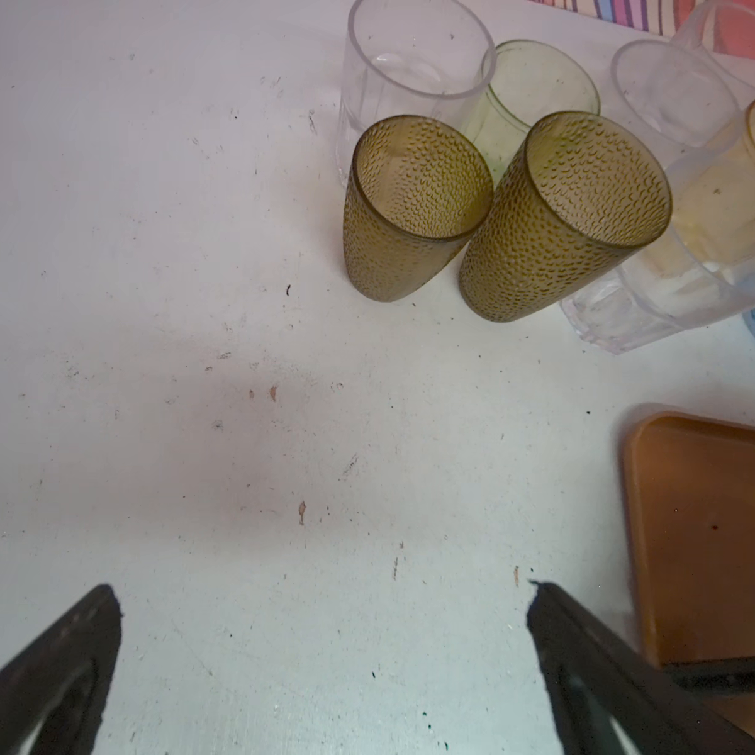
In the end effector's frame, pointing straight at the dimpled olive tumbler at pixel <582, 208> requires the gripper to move up.
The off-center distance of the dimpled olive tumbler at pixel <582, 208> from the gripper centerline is 15.4 cm to the right.
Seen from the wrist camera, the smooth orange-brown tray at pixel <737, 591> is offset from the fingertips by 24.1 cm to the right.
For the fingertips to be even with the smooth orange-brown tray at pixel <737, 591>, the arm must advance 10.0 cm.
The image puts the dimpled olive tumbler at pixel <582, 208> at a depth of 24.6 cm.
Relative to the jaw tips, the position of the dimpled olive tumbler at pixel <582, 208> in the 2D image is higher.
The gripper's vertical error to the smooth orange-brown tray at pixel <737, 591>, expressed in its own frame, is 12.8 cm down.
